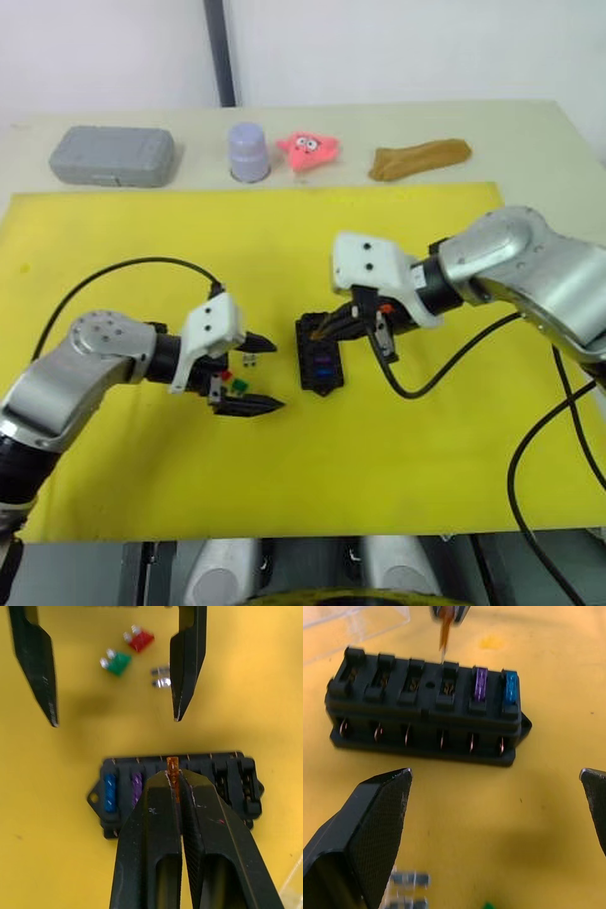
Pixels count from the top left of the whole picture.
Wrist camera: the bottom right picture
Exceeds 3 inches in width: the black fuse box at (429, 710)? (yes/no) No.
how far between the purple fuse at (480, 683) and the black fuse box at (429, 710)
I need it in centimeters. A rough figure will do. 3 centimeters.
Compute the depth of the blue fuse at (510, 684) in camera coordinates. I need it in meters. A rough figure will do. 0.13 meters.
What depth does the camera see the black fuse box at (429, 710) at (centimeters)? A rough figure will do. 12 centimeters.
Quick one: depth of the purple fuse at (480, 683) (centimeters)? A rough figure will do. 13 centimeters.
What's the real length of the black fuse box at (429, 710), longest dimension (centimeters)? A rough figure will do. 11 centimeters.
